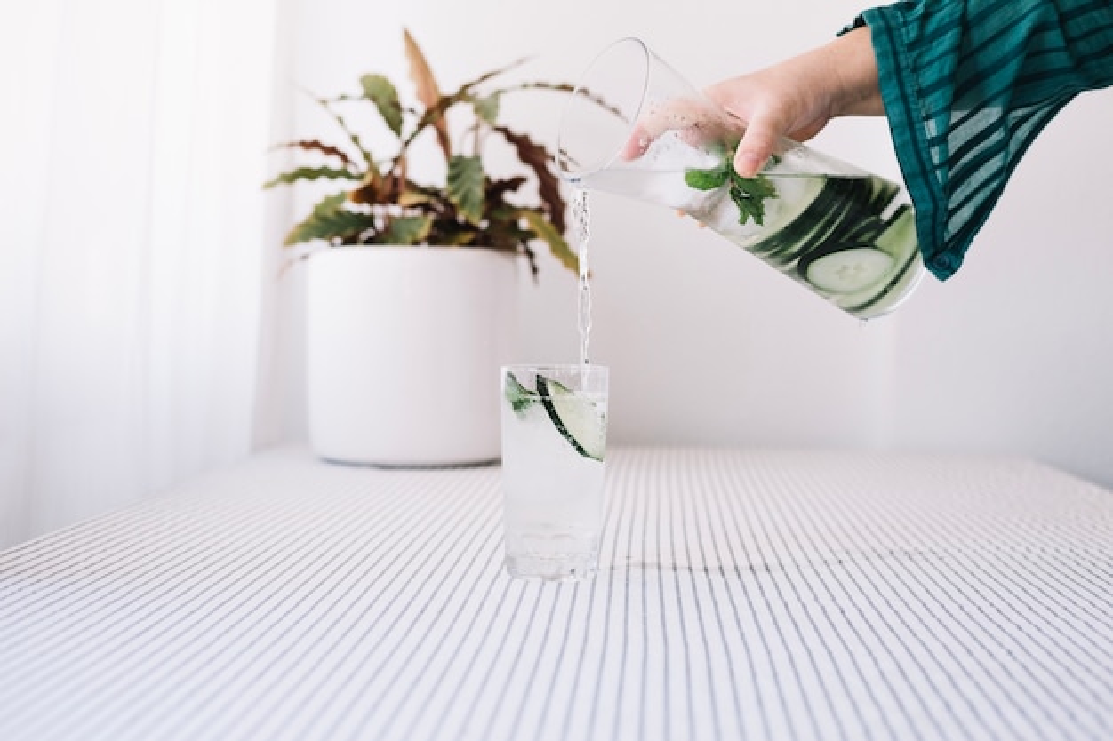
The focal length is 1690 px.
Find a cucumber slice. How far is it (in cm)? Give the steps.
Location: (848, 269)
Opposite edges: (804, 276), (893, 262)
Span in pixels = √((893 - 804)² + (276 - 262)²) = 90 px
Actual span ≈ 5.6 cm
Distance from the camera = focal length · actual span / span in pixels = 1690 · 5.6 / 90 = 105.2 cm
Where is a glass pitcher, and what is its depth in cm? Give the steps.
Location: (756, 212)
Opposite edges: (575, 95), (920, 276)
Span in pixels = √((920 - 575)² + (276 - 95)²) = 390 px
Actual span ≈ 23.3 cm
Distance from the camera = focal length · actual span / span in pixels = 1690 · 23.3 / 390 = 101.0 cm
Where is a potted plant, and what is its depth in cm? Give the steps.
Location: (420, 267)
Opposite edges: (392, 462), (413, 39)
Span in pixels = √((413 - 392)² + (462 - 39)²) = 424 px
Actual span ≈ 40.1 cm
Distance from the camera = focal length · actual span / span in pixels = 1690 · 40.1 / 424 = 159.8 cm
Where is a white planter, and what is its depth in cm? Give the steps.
Location: (408, 352)
Opposite edges: (376, 464), (440, 247)
Span in pixels = √((440 - 376)² + (464 - 247)²) = 226 px
Actual span ≈ 21.2 cm
Distance from the camera = focal length · actual span / span in pixels = 1690 · 21.2 / 226 = 158.5 cm
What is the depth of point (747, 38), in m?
1.911
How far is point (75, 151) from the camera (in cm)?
131.8
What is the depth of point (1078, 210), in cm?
180.8
